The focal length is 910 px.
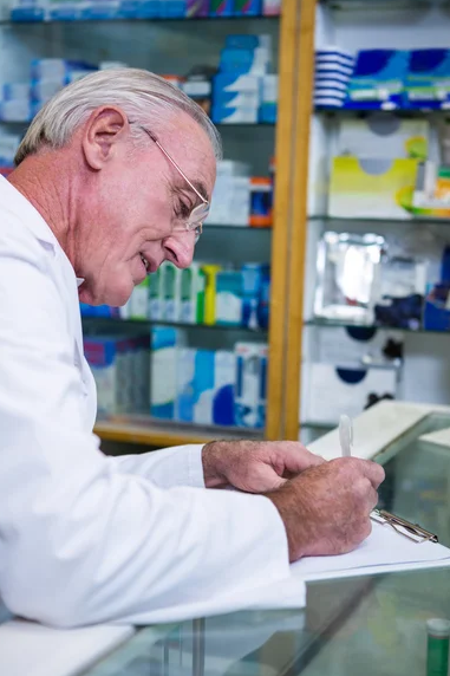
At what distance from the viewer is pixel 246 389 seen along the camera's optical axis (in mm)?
3387

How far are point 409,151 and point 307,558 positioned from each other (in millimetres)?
2502

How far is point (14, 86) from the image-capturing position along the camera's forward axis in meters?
3.54

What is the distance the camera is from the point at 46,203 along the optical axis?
3.83ft

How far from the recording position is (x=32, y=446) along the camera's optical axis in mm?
795

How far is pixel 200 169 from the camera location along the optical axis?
1.18 meters

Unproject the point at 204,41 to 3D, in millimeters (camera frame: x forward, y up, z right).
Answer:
(3452, 1123, -76)

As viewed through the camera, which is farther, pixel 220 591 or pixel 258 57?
pixel 258 57

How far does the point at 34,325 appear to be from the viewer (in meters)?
0.88

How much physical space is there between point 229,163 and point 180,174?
2200mm

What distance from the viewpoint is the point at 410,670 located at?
756 millimetres

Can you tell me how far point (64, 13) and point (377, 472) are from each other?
288 centimetres

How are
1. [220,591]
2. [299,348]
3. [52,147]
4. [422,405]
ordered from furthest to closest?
[299,348]
[422,405]
[52,147]
[220,591]

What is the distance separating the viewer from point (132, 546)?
0.81 meters

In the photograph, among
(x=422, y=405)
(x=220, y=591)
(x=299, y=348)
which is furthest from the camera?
(x=299, y=348)

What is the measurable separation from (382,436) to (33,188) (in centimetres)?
79

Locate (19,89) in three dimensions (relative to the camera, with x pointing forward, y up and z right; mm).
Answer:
(3527, 964, -797)

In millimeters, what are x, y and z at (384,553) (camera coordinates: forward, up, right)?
(992, -235, 174)

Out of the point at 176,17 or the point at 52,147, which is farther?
the point at 176,17

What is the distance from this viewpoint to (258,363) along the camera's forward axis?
3.38m

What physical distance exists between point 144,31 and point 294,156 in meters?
0.87

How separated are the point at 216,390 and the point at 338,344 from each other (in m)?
0.49

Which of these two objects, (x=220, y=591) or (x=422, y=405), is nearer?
(x=220, y=591)
